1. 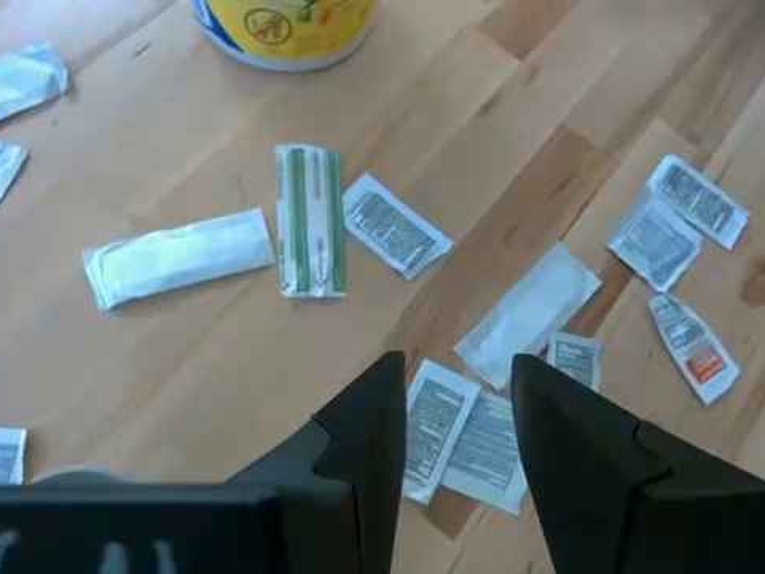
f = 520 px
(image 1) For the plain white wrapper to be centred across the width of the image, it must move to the left.
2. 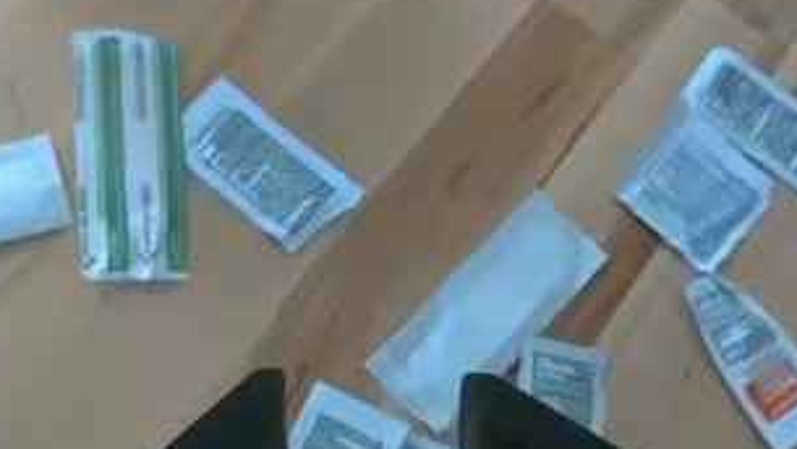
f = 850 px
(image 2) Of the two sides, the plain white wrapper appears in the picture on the right.
